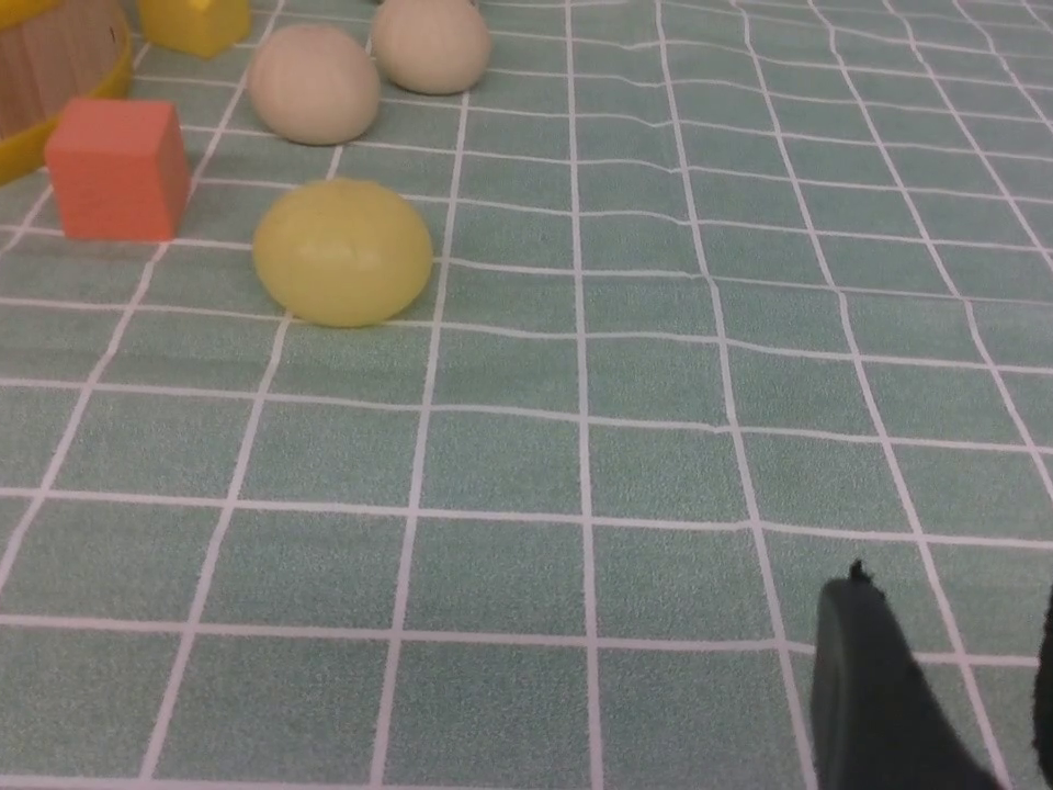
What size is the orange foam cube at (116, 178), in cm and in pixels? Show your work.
True size ≈ 4.8 cm
Edge pixels: (116, 99), (116, 240)
Size in pixels = 240 - 99 = 141 px
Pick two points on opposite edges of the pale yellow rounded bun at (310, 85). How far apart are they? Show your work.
True size ≈ 5.2 cm
Edge pixels: (247, 85), (380, 85)
Size in pixels = 380 - 247 = 133 px
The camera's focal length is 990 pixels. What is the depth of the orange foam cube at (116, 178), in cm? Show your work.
Depth = focal length * true size / size in pixels = 990 * 4.8 / 141 = 33.7 cm
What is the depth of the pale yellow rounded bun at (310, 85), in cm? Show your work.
Depth = focal length * true size / size in pixels = 990 * 5.2 / 133 = 38.7 cm
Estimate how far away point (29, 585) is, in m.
0.245
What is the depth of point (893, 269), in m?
0.376
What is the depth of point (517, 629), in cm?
24.7
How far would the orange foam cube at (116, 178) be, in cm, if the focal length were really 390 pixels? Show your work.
Depth = focal length * true size / size in pixels = 390 * 4.8 / 141 = 13.3 cm
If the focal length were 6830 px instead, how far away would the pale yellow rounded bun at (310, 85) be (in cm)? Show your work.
Depth = focal length * true size / size in pixels = 6830 * 5.2 / 133 = 267.0 cm
